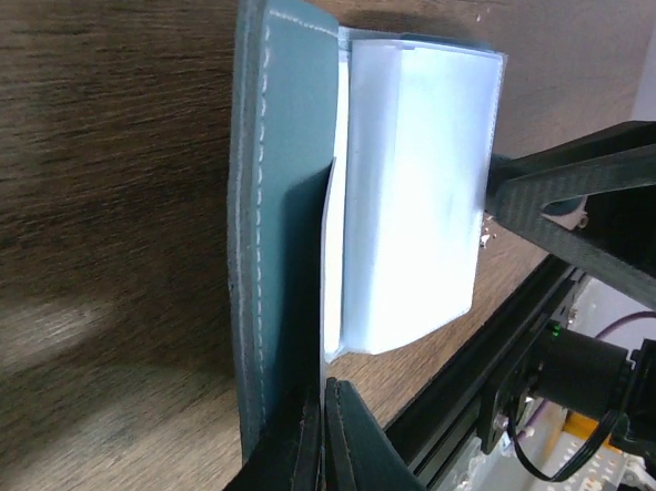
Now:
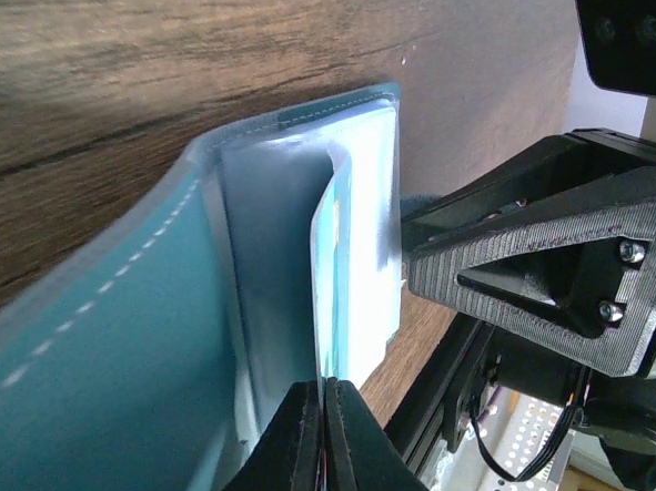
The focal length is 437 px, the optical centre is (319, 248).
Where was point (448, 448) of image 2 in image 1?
[482, 447]
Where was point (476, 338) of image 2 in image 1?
[520, 341]
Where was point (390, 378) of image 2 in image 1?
[436, 335]
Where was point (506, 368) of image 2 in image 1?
[548, 380]
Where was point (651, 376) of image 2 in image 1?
out of view
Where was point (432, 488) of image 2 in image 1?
[463, 485]
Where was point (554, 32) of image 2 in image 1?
[617, 54]
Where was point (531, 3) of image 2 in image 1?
[596, 15]
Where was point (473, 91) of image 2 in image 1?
[536, 76]
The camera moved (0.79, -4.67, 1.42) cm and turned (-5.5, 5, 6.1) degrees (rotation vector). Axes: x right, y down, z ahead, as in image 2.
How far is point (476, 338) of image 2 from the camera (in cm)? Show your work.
In image 1: (520, 341)
Lens distortion: small
With the camera's turn undone = (520, 341) rotated by (5.5, -5, -6.1) degrees = (479, 277)
Shift in y = 277 - 338 = -61 px
Pixels from centre = 277 - 248 = 29 px
Depth = (focal length * move down - pixels from centre * move ahead) / shift = (437 * (-4.67) - 29 * 1.42) / (-61) = (-2040.79 - 41.18) / (-61) = -2081.97 / (-61) = 34.1 cm
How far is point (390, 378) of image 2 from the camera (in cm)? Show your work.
In image 1: (436, 335)
Lens distortion: small
With the camera's turn undone = (436, 335) rotated by (5.5, -5, -6.1) degrees = (401, 280)
Shift in y = 280 - 378 = -98 px
Pixels from centre = 280 - 248 = 32 px
Depth = (focal length * move down - pixels from centre * move ahead) / shift = (437 * (-4.67) - 32 * 1.42) / (-98) = (-2040.79 - 45.44) / (-98) = -2086.23 / (-98) = 21.3 cm
